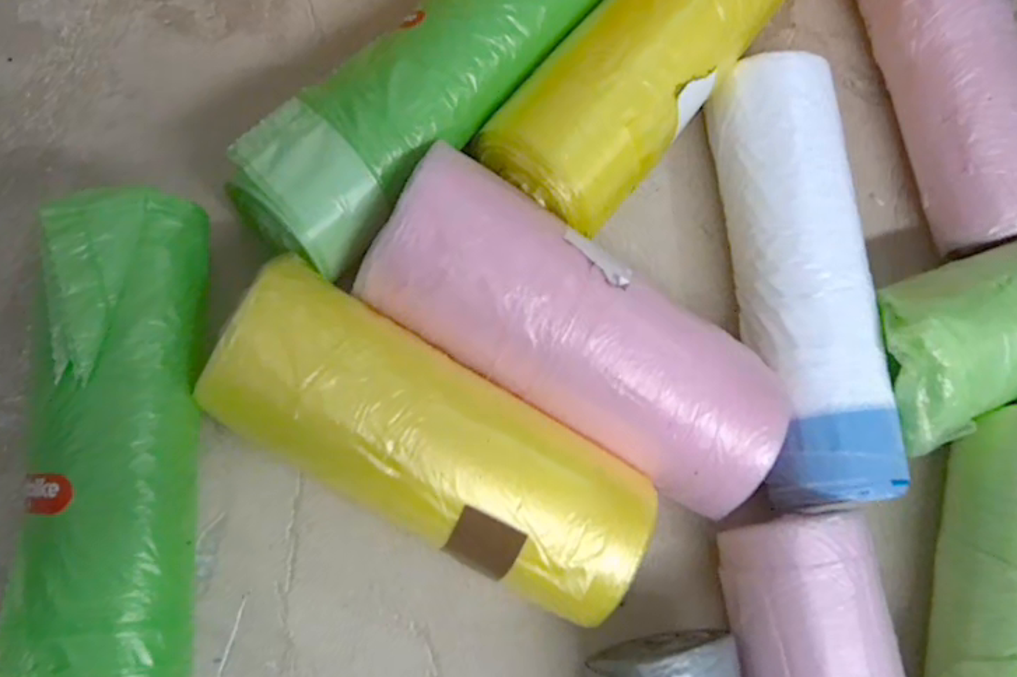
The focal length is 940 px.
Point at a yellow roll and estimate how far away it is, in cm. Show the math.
Location: (427, 441)
Edge pixels: (230, 325), (632, 573)
Span in pixels = sqrt((632 - 230)^2 + (573 - 325)^2) = 472 px
Physical span: about 12.5 cm
Distance from the camera = focal length * physical span / span in pixels = 940 * 12.5 / 472 = 24.9 cm
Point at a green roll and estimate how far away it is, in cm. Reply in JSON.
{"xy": [107, 477], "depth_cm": 22.6}
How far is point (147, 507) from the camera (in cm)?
22.9
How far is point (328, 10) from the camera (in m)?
0.32
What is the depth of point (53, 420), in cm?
23.0
